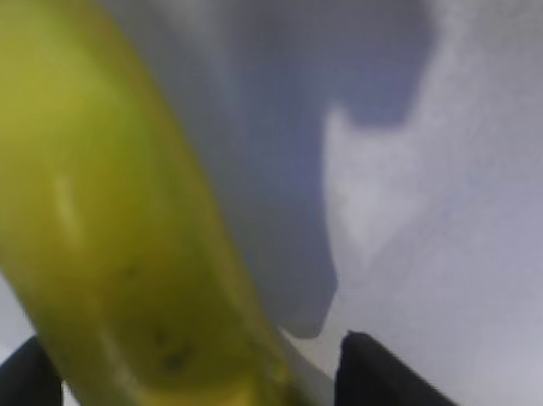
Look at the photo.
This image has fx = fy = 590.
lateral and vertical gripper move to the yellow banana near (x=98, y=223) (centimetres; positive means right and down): (-1.3, -4.6)
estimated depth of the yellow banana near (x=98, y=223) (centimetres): 7.4
